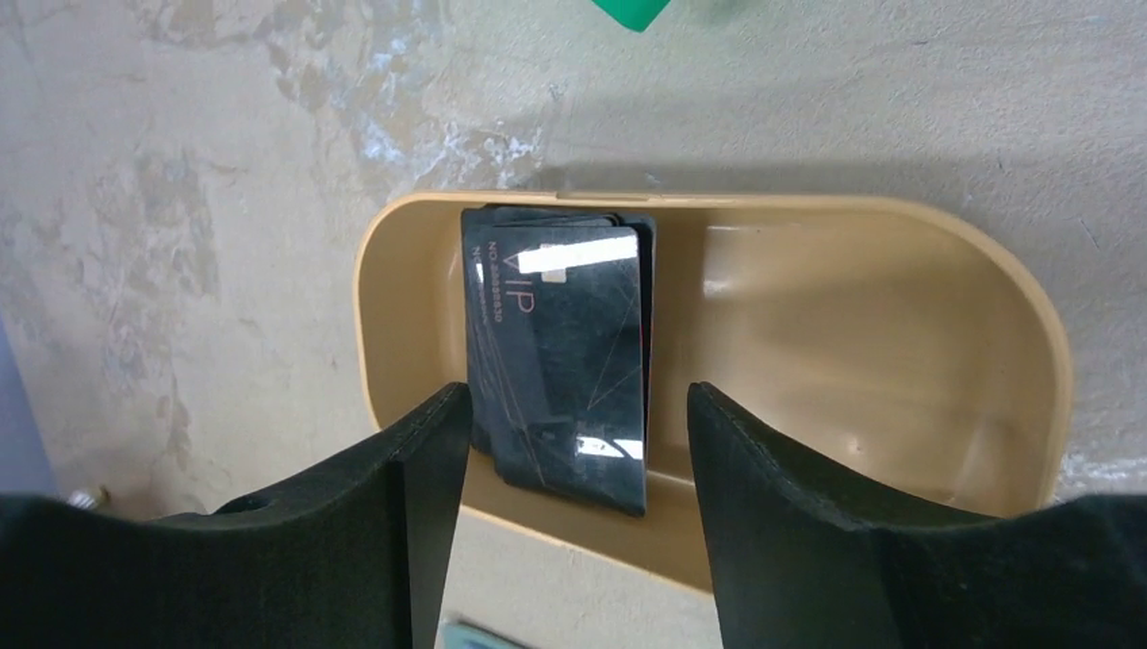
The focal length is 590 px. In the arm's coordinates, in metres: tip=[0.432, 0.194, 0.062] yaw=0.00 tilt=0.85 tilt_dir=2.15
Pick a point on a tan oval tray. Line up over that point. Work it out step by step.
Tan oval tray: at (846, 307)
Where the gripper would land: (614, 375)
Offset right in the picture ≈ 0.055 m
Offset up in the picture ≈ 0.021 m
Picture right, in the arm's axes = (cos(yaw), sin(yaw)) = (cos(0.00), sin(0.00)) = (1.000, 0.000)
Picture up, in the arm's axes = (-sin(yaw), cos(yaw)) = (0.000, 1.000)
Move = offset right · picture right + offset up · picture up = 0.055 · (1.000, 0.000) + 0.021 · (0.000, 1.000) = (0.055, 0.021) m
Target = tip + move = (0.432, 0.194) + (0.055, 0.021) = (0.487, 0.215) m
Distance to move = √(0.055² + 0.021²) = 0.059 m
Lined up before moving (within 0.02 m)? 0.059 ≥ 0.02, so no
